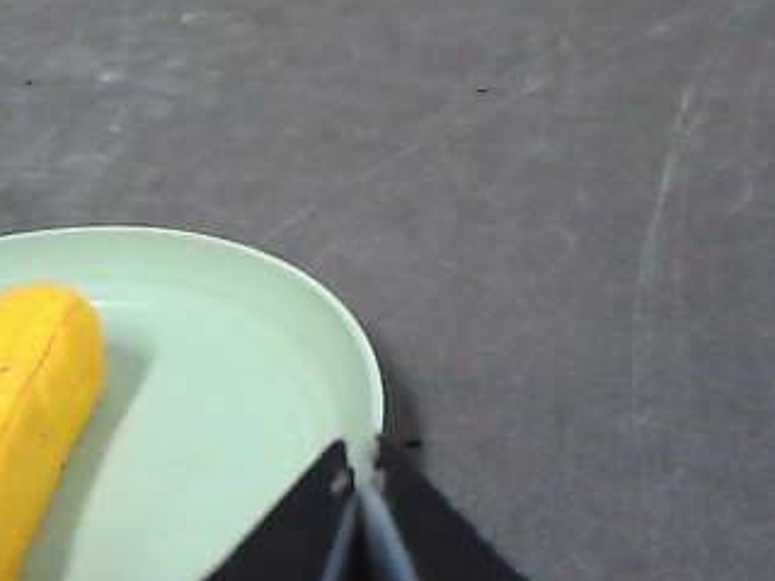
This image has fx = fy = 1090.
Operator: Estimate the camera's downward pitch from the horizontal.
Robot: 35°
